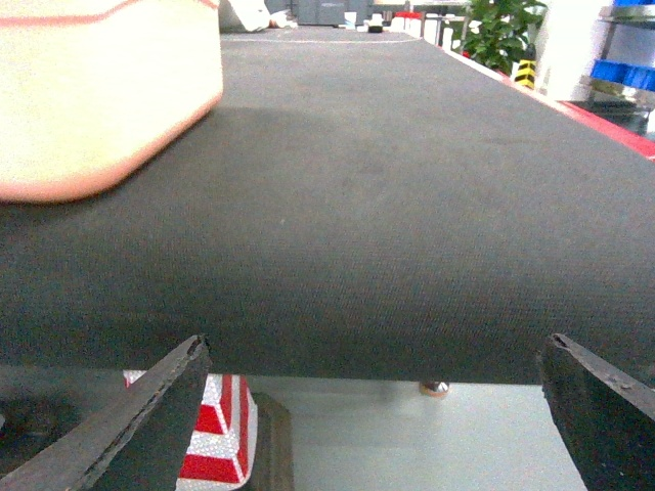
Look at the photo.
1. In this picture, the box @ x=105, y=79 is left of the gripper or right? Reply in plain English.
That's left.
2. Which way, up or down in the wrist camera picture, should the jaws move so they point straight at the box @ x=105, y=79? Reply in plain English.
Up, in its own frame.
